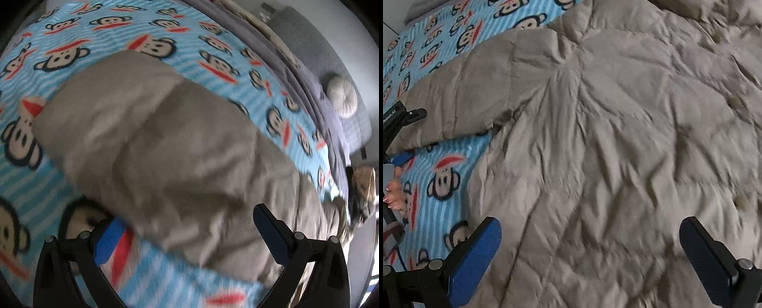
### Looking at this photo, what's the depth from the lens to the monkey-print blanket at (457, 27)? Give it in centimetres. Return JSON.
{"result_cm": 38.5}

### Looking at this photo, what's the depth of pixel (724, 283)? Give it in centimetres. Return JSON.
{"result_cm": 5.4}

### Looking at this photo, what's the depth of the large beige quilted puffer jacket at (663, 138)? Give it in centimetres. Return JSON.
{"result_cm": 17.8}

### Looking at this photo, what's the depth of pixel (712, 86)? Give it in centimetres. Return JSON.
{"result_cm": 18.3}

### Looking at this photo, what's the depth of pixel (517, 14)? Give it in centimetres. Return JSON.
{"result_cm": 32.6}

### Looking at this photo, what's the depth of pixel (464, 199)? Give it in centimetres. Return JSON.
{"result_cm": 24.3}

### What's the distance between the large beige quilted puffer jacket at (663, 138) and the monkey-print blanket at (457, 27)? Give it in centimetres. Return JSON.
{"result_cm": 50.6}

